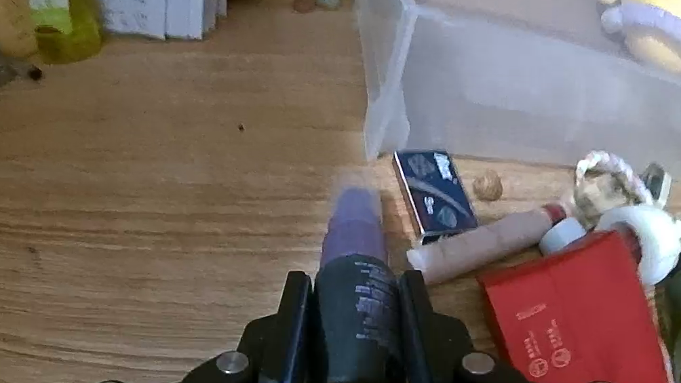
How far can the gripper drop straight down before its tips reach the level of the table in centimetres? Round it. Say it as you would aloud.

Two centimetres

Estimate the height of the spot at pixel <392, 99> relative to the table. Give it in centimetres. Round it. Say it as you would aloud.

Four centimetres

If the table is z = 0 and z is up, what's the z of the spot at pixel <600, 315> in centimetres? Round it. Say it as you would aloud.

Three centimetres

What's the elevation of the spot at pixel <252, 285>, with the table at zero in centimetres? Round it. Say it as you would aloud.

Zero centimetres

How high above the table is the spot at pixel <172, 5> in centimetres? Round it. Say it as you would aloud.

Three centimetres

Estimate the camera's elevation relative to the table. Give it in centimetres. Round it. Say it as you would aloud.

Fourteen centimetres

